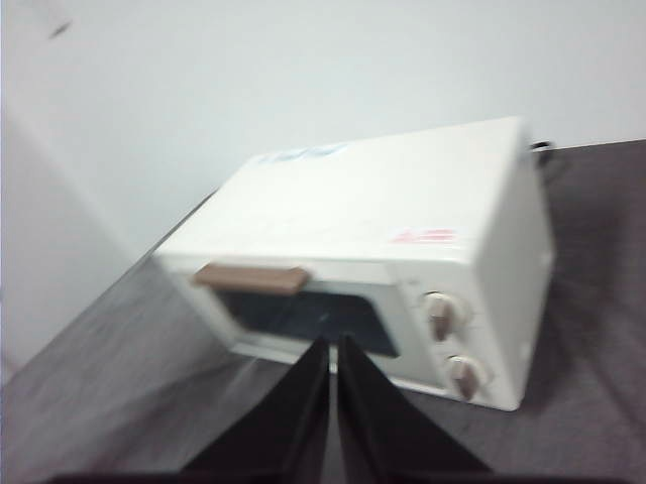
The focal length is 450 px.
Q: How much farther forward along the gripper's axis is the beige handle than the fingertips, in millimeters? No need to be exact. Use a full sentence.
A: Only counting the approach direction, the beige handle is forward of the fingertip plane by 286 mm.
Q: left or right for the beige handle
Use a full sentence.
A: Compared with the jaws, the beige handle is off to the left.
